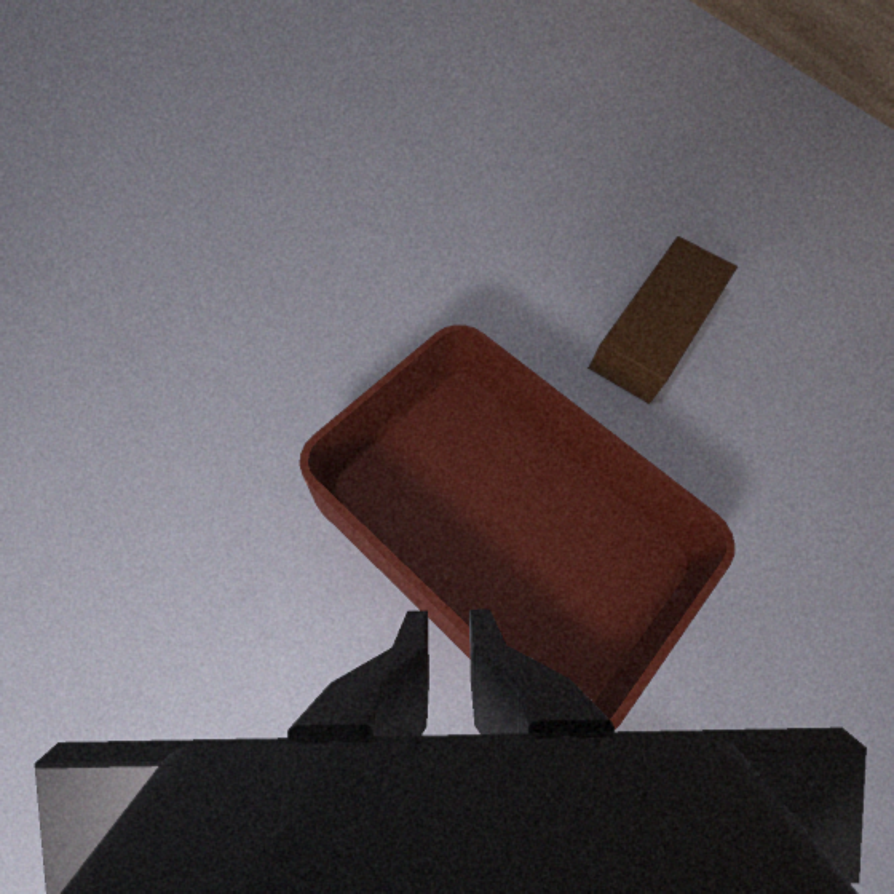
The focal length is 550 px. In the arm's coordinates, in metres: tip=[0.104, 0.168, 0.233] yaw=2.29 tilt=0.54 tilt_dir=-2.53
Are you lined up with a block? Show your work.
Block: at (661, 320)
Spot straight below the gripper: (428, 682)
Error right in the picture ≈ 0.168 m
Error up in the picture ≈ 0.239 m
Picture right, in the arm's axes = (cos(yaw), sin(yaw)) = (cos(2.29), sin(2.29)) = (-0.659, 0.752)
Picture up, in the arm's axes = (-sin(yaw), cos(yaw)) = (-0.752, -0.659)
Move = error right × picture right + error up × picture up = 0.168 × (-0.659, 0.752) + 0.239 × (-0.752, -0.659) = (-0.290, -0.031) m
New position = tip + move = (0.104, 0.168) + (-0.290, -0.031) = (-0.186, 0.137) m
Length of the move = √((-0.290)² + (-0.031)²) = 0.292 m
Lined up (within 0.02 m)? 0.292 ≥ 0.02, so no
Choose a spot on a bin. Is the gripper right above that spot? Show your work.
Bin: at (518, 516)
Spot straight below the gripper: (428, 682)
Error right in the picture ≈ 0.059 m
Error up in the picture ≈ 0.100 m
Picture right, in the arm's axes = (cos(yaw), sin(yaw)) = (cos(2.29), sin(2.29)) = (-0.659, 0.752)
Picture up, in the arm's axes = (-sin(yaw), cos(yaw)) = (-0.752, -0.659)
Move = error right × picture right + error up × picture up = 0.059 × (-0.659, 0.752) + 0.100 × (-0.752, -0.659) = (-0.114, -0.022) m
New position = tip + move = (0.104, 0.168) + (-0.114, -0.022) = (-0.010, 0.146) m
Length of the move = √((-0.114)² + (-0.022)²) = 0.116 m
Lined up (within 0.02 m)? 0.116 ≥ 0.02, so no
